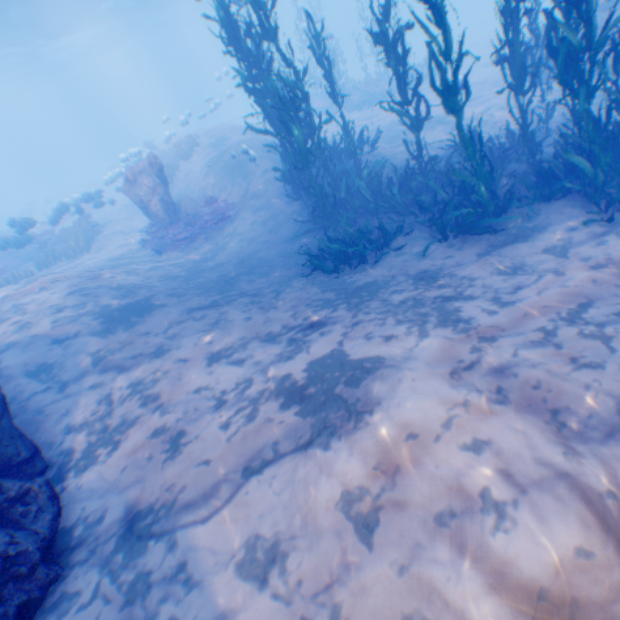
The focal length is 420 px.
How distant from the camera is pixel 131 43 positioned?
180ft

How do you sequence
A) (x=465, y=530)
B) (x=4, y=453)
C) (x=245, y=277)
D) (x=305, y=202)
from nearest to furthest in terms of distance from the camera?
(x=465, y=530)
(x=4, y=453)
(x=245, y=277)
(x=305, y=202)

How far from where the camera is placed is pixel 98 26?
39.8 metres

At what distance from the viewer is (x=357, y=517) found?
3.49m

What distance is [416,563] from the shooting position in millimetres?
3168

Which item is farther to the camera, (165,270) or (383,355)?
(165,270)

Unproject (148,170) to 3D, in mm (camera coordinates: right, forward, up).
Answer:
(-5713, 15125, 5040)

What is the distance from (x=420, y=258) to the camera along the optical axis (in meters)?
7.91

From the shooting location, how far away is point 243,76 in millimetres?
10017

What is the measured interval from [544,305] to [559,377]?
172 centimetres

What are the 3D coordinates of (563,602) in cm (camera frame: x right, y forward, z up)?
(169, 283, -193)

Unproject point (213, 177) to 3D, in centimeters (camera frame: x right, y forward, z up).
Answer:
(-364, 1609, 517)

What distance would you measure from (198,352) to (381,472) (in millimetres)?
3722

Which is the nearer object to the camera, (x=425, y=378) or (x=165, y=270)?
(x=425, y=378)

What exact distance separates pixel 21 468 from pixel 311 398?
3520 millimetres

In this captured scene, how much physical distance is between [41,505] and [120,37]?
192 feet

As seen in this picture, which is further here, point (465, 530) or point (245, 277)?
point (245, 277)

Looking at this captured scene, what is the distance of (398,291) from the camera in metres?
6.89

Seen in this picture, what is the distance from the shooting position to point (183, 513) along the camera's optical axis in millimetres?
4156

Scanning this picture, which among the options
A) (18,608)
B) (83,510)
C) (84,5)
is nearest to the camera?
(18,608)

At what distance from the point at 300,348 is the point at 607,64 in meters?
15.3

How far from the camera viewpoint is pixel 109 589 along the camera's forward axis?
3.90 metres

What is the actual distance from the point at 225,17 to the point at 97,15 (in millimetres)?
36407
